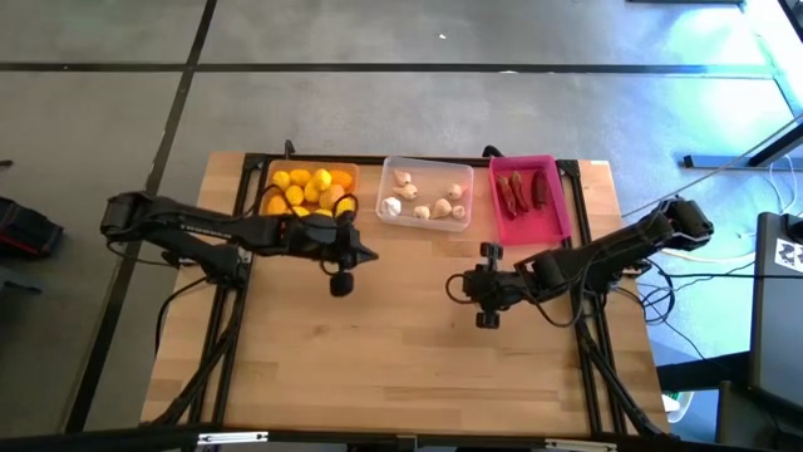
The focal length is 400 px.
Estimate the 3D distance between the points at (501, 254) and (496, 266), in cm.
2.9
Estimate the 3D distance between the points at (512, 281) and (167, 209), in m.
0.62
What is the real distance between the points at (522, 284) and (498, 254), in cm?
14.7
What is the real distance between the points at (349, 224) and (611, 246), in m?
0.48
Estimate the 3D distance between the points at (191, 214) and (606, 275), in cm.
86.0
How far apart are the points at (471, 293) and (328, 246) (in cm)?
30.5
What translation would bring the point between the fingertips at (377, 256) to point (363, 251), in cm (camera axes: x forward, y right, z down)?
-2.2, -2.9, -1.3
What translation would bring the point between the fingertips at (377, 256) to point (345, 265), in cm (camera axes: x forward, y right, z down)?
-5.6, -6.4, 1.5
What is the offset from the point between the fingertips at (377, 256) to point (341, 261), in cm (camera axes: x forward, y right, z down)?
-6.2, -7.1, 0.6
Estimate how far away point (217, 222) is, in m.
0.73
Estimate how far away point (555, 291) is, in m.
0.70
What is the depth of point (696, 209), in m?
0.69
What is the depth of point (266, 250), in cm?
75.7
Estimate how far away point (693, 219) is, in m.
0.68
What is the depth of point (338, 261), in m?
0.85
